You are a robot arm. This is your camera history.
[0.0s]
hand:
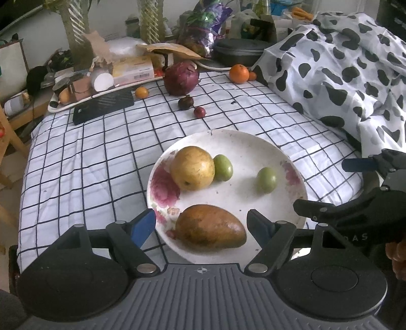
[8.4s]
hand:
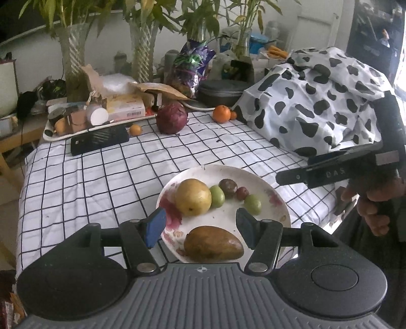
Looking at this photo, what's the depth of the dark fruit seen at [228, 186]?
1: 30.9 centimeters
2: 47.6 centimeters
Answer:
1: 30.9 centimeters
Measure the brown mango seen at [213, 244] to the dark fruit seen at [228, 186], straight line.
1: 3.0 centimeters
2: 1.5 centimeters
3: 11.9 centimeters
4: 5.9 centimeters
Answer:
3: 11.9 centimeters
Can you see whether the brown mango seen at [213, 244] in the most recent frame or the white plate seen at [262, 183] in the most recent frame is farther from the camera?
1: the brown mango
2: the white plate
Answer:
2: the white plate
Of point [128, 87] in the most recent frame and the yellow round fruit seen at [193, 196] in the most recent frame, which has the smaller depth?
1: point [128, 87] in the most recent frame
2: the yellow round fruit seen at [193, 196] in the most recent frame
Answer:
2: the yellow round fruit seen at [193, 196] in the most recent frame
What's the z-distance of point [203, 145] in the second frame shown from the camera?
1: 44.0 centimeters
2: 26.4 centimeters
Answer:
1: 44.0 centimeters
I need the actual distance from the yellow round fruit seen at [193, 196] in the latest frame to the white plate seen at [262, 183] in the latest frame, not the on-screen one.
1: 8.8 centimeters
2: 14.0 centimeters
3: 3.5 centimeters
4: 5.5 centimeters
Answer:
2: 14.0 centimeters
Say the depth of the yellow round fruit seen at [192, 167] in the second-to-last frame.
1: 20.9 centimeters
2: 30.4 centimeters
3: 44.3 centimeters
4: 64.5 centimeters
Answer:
1: 20.9 centimeters
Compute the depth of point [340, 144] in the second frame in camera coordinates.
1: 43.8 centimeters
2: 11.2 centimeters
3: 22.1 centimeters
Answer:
1: 43.8 centimeters
